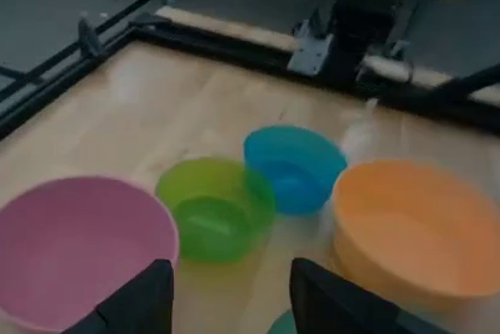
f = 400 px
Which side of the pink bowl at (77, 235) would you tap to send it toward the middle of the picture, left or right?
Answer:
left
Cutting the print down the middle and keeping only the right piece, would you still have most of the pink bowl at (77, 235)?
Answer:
no
